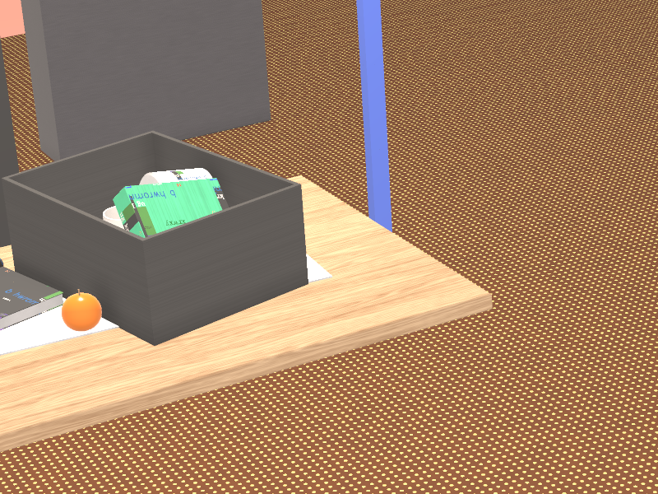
Q1. does the box at (167, 204) sit closer to the lens than pixel (530, 326) does
Return a boolean.
A1. True

Q2. Where along the depth axis is pixel (139, 316), counting from the camera? Tell me briefly.
A2. Estimated at 2.57 metres.

Q3. Let me know the depth of pixel (0, 244). Tell me briefly.
A3. About 5.02 metres from the camera.

Q4. Tell me how far into the scene pixel (252, 190) sits, measured from the camera. Tell me briefly.
A4. Roughly 2.76 metres.

